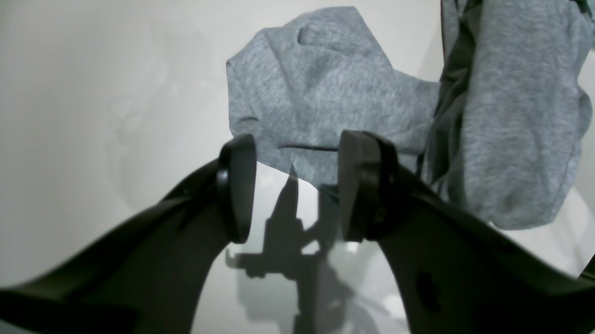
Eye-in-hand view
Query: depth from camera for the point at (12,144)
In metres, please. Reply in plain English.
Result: From the viewpoint of this photo, the point at (12,144) is 0.255 m away.
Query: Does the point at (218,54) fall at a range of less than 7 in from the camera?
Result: No.
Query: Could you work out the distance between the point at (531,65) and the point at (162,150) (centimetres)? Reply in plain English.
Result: The point at (162,150) lies at a distance from the point at (531,65) of about 29.3 cm.
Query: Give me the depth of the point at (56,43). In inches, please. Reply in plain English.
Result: The camera sees the point at (56,43) at a depth of 9.9 in.
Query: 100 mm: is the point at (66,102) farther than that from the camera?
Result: Yes.
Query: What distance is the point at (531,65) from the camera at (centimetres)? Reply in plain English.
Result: Seen from the camera, the point at (531,65) lies at a depth of 14.8 cm.
